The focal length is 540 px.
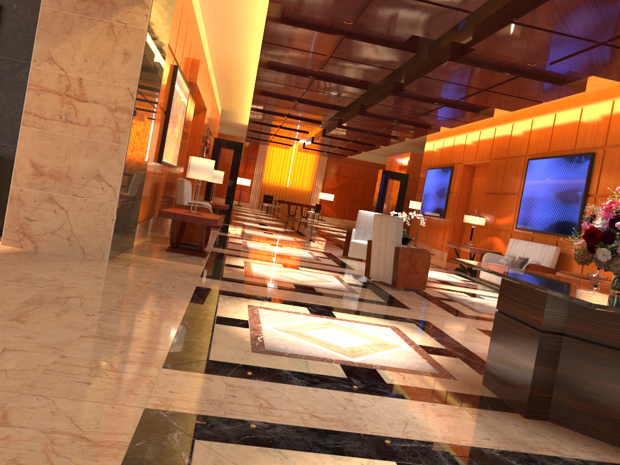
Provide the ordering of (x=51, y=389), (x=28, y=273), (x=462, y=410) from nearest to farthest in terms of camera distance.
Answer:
1. (x=51, y=389)
2. (x=462, y=410)
3. (x=28, y=273)

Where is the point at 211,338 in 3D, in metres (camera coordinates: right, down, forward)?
(-0.63, 0.81, 3.41)

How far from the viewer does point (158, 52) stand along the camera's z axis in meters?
6.17

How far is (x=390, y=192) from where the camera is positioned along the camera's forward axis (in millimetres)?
22780

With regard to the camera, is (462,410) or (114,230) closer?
(462,410)

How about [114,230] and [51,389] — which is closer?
[51,389]

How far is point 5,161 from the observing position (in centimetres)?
627

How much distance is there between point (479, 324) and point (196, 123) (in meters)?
9.46

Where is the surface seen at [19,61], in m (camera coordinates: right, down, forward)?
(-3.39, -1.74, 6.25)

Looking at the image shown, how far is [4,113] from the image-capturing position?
625cm

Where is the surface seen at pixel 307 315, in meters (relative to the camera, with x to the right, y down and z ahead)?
(-0.02, 0.90, 4.61)

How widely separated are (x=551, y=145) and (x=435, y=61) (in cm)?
350

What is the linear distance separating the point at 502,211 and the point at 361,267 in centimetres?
423

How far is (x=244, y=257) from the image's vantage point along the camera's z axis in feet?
25.5

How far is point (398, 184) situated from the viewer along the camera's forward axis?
19.2 m

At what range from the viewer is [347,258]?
1041 centimetres

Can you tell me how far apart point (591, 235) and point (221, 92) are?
17.1 meters

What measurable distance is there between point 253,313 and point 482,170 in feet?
35.5

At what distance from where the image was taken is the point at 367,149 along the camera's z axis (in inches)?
813

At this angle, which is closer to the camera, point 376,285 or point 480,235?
point 376,285

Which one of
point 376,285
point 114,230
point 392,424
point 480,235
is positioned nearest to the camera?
point 392,424

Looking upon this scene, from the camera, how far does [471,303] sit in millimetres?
7134

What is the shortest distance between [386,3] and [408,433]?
4860 mm
